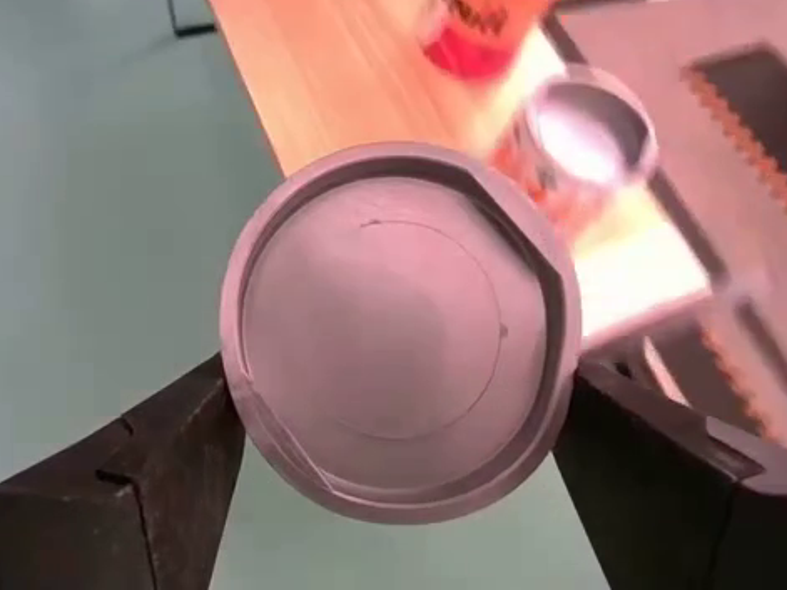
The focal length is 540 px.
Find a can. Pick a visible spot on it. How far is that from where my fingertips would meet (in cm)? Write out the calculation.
Where the fingertips would meet: pixel (410, 375), depth: about 10.9 cm
Can: pixel (573, 152), depth: about 24.4 cm
Ahead = object depth - fingertip depth = 24.4 - 10.9 = 13.5 cm
Right of the fingertips: about 8.7 cm
Down from the fingertips: about -7.7 cm
Straight-line distance = sqrt(ahead^2 + right^2 + down^2) = sqrt(13.5^2 + 8.7^2 + (-7.7)^2) = 17.8 cm
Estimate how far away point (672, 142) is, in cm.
170.4
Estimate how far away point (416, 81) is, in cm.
31.3
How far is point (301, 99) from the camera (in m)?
0.294
